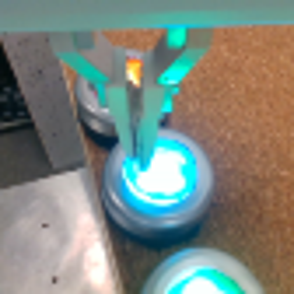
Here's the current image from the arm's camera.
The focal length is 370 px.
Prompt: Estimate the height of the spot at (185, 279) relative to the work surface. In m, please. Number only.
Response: 0.040

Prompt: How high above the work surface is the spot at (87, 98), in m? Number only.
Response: 0.036

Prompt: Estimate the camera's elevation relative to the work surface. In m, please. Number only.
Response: 0.233

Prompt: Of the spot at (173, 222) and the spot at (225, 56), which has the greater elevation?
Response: spot at (173, 222)

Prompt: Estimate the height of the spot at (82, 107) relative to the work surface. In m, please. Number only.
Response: 0.031

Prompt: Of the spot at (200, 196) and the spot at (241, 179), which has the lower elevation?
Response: spot at (241, 179)

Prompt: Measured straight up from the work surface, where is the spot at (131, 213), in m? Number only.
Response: 0.034

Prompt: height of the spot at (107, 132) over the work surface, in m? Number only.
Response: 0.020

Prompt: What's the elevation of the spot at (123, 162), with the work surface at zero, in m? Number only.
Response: 0.040

